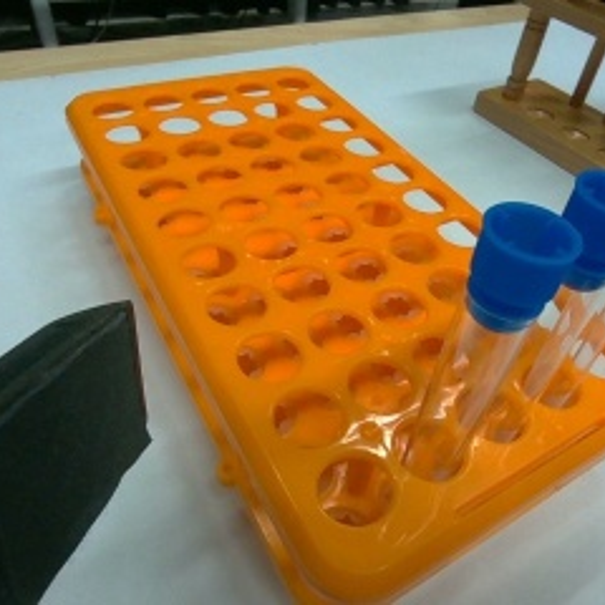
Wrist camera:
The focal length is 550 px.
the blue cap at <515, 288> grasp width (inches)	0.6
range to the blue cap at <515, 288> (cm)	9.0
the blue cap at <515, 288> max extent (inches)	0.9
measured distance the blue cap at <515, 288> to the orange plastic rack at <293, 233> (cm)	11.8
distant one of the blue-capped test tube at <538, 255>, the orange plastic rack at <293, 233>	orange plastic rack
